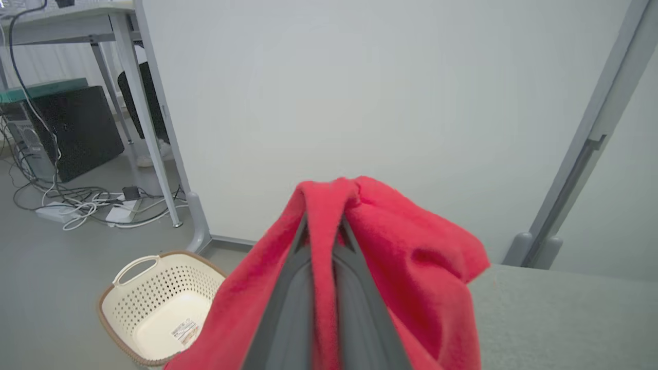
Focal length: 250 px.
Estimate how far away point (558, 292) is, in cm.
32.0
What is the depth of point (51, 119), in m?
1.31
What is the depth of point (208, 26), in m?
0.56
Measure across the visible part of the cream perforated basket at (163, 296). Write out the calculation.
True size ≈ 26.8 cm
Edge pixels: (125, 352), (193, 254)
Apparent size = √((193 − 125)² + (352 − 254)²) = 119 px
